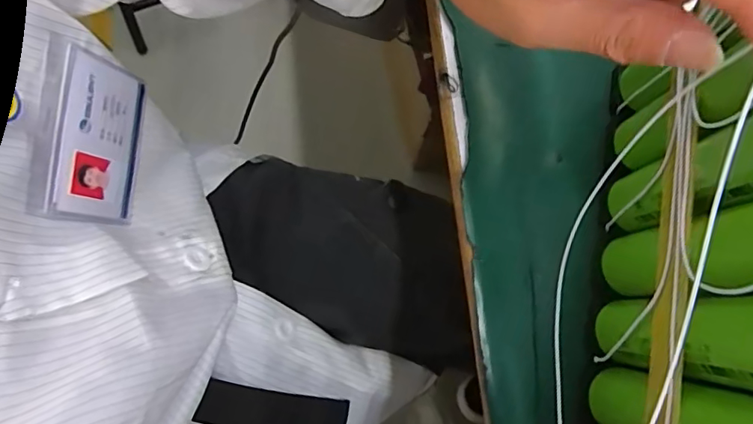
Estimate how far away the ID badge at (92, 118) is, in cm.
30.5
